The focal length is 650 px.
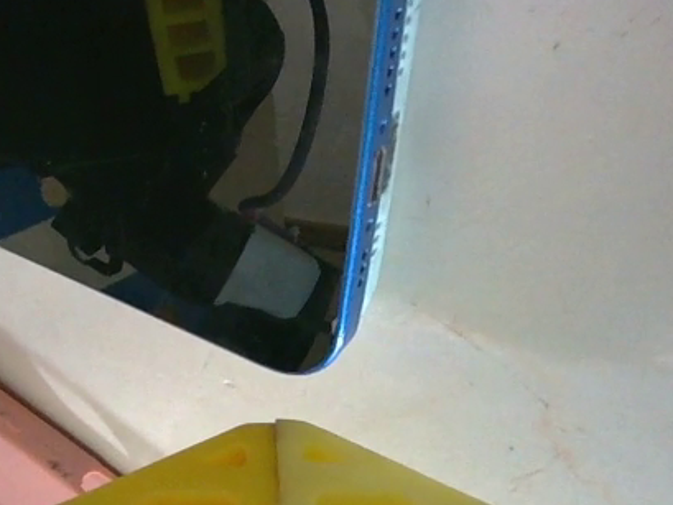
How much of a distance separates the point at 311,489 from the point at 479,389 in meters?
0.045

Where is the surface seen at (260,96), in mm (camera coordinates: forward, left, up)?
(92, 11, 23)

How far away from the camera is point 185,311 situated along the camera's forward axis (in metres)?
0.115

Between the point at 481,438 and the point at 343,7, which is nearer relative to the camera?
the point at 343,7

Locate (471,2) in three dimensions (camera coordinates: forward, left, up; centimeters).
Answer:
(8.5, -1.7, 3.2)

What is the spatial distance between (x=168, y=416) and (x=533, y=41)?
11.2 centimetres

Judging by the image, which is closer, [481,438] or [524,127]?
[524,127]

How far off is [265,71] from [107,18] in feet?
0.092

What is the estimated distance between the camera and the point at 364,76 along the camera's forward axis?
8.5cm

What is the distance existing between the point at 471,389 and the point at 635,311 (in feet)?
0.095

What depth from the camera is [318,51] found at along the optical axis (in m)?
0.086

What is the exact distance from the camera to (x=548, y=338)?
10.1 cm

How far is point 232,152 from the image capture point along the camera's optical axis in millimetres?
98

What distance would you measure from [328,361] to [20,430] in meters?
0.103

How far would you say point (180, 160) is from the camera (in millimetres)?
102

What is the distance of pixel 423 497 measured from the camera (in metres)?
0.073

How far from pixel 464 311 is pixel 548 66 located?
39mm

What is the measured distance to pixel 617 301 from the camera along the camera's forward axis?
9.4 cm

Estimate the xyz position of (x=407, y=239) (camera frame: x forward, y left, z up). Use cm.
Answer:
(10.3, -1.1, 0.2)

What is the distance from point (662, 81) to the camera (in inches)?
3.15

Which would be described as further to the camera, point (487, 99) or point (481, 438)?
point (481, 438)
